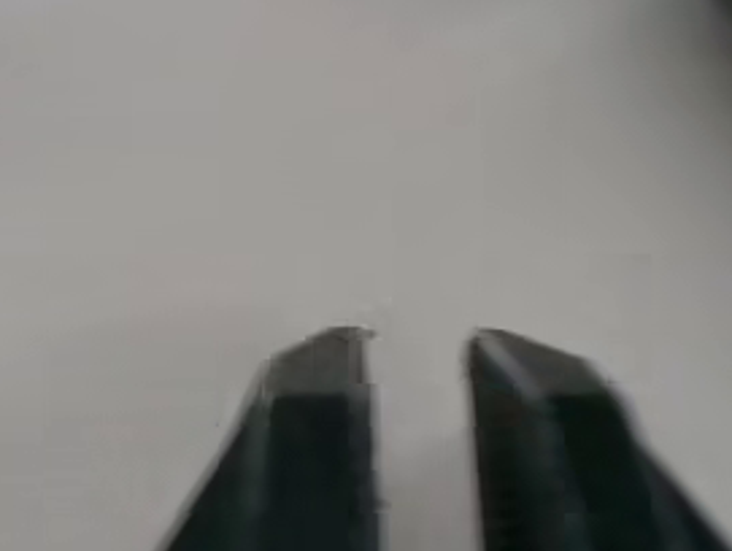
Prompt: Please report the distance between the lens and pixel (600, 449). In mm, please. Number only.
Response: 71

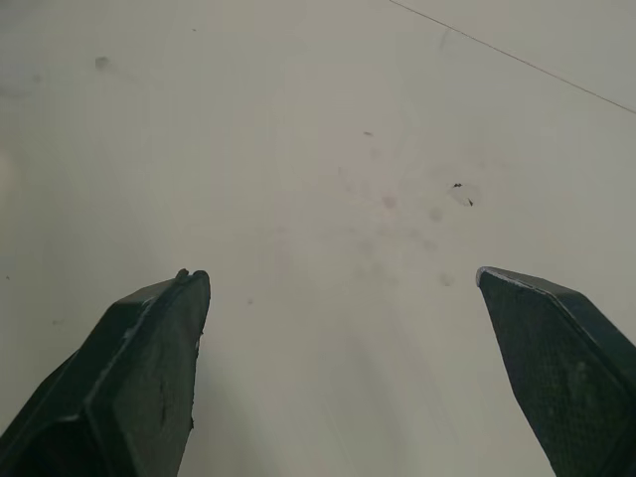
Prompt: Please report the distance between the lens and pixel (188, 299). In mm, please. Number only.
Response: 85

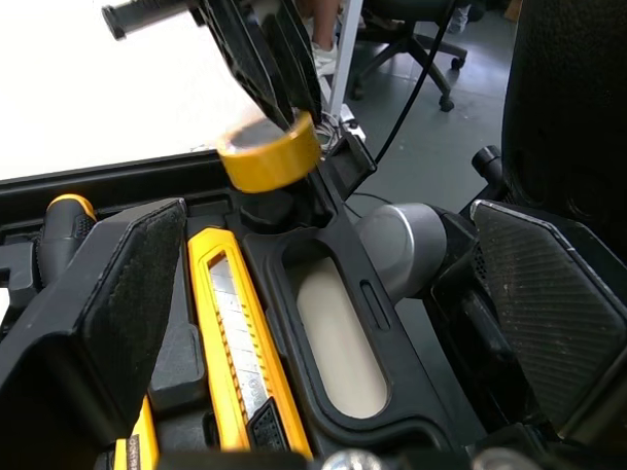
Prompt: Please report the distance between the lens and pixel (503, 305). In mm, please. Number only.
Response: 89

